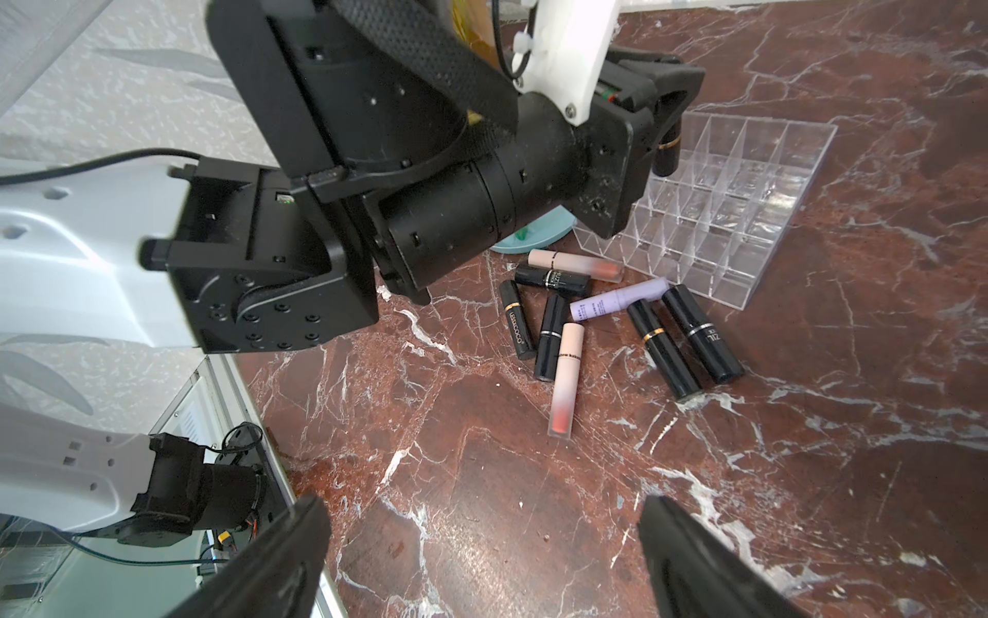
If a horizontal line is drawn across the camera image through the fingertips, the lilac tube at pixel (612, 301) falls above it.
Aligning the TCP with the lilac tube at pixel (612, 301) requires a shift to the right.
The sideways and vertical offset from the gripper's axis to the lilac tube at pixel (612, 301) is 11.1 cm right and 4.0 cm down.
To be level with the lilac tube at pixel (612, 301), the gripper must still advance 21.3 cm.
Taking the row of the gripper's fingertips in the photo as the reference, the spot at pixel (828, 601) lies below it.
